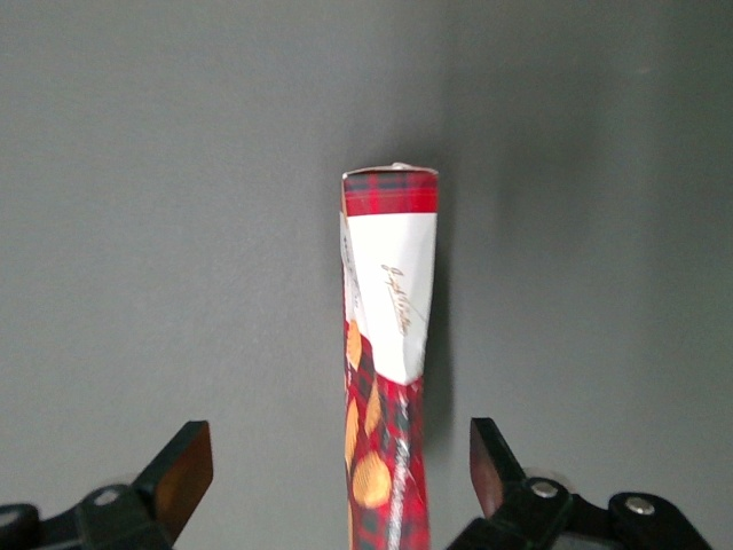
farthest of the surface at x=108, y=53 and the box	the surface at x=108, y=53
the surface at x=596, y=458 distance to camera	334 mm
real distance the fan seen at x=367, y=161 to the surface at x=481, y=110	not in frame
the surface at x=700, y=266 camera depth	309 mm
